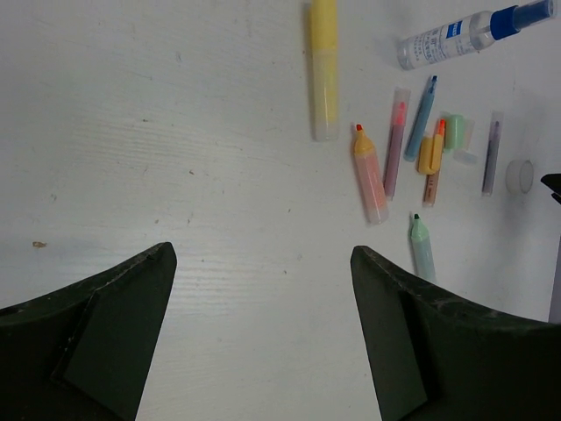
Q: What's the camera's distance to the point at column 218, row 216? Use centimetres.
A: It's about 26.9 centimetres away.
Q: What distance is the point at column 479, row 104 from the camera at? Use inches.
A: About 18.1 inches from the camera.
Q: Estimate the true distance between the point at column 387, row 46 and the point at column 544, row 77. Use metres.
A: Roughly 0.393 metres.
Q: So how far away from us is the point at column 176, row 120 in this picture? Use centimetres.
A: I'd estimate 24.4 centimetres.
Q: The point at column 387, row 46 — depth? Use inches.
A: About 13.9 inches from the camera.
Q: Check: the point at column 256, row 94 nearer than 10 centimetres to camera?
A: No.
